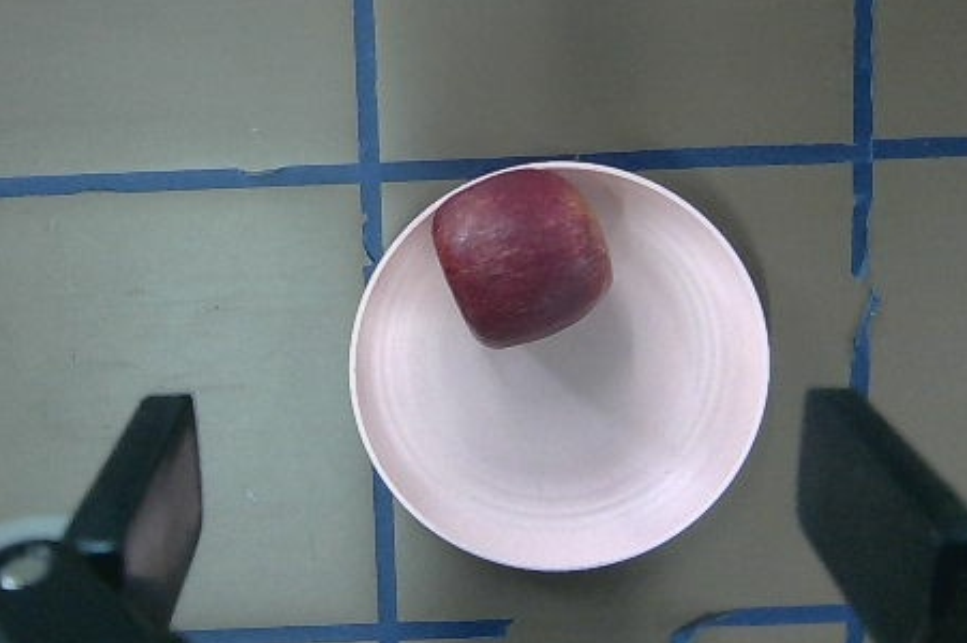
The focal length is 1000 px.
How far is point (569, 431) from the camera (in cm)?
49.9
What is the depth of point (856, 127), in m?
0.489
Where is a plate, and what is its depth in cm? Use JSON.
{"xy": [562, 453], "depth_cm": 50.0}
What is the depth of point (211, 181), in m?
0.491
